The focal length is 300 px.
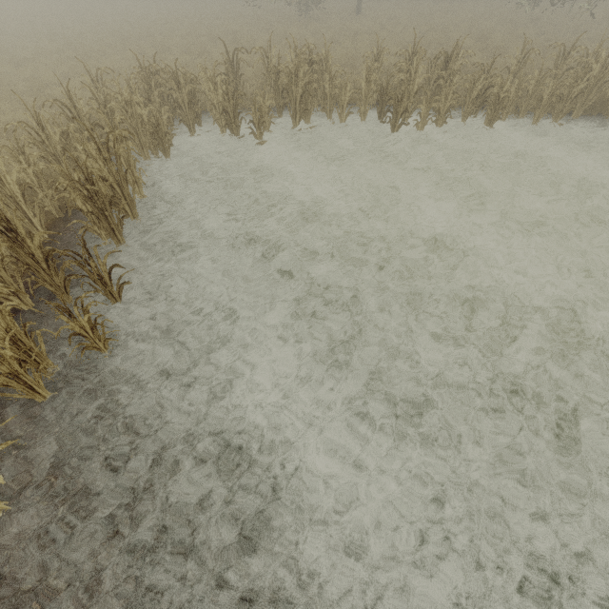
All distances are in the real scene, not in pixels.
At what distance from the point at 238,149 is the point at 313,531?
377 inches

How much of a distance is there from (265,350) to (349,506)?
2272 millimetres

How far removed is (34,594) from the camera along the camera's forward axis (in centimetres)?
285

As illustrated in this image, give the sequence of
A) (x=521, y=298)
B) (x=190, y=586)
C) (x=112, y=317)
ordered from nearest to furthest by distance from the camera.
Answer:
(x=190, y=586)
(x=112, y=317)
(x=521, y=298)

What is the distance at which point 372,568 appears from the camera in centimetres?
300

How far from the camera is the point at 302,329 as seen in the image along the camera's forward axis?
193 inches

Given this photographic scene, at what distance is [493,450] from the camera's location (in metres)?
3.74

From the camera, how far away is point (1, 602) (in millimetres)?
2809

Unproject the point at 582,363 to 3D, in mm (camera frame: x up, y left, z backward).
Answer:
(-879, -4181, -4574)

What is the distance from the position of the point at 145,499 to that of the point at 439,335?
452cm

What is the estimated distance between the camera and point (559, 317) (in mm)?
5152

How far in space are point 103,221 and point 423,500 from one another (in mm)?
6742

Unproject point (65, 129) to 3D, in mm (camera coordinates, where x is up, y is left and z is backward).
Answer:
(3996, 5477, -6969)

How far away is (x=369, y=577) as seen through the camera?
9.71 ft

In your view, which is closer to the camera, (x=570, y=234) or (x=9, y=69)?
(x=570, y=234)

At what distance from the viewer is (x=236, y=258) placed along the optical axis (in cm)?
603

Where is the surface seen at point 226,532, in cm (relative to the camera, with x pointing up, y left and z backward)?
(-237, 81, -317)

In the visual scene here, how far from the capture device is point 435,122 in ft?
31.3

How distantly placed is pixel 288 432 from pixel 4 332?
3.66m

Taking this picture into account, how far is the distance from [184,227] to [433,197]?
602 centimetres

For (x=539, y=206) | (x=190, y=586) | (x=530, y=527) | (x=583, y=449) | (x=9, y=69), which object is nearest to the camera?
(x=190, y=586)

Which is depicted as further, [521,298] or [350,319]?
[521,298]
